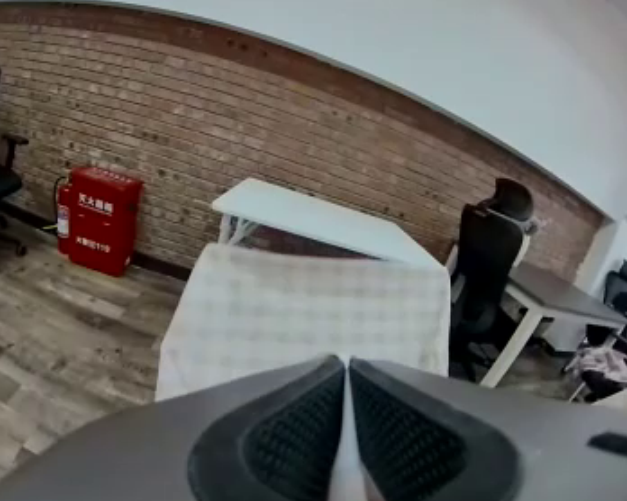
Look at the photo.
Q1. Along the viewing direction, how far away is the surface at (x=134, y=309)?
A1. About 1.29m.

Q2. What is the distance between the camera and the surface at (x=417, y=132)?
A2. About 1.39m.

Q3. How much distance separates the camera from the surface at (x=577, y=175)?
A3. About 1.38m.

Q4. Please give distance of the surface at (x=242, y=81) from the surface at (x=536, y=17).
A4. About 1.83m.

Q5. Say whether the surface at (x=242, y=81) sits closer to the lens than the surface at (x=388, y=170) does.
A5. Yes.

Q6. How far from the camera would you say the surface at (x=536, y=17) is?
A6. About 0.98m.

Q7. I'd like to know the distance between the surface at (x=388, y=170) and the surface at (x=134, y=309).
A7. About 1.57m.

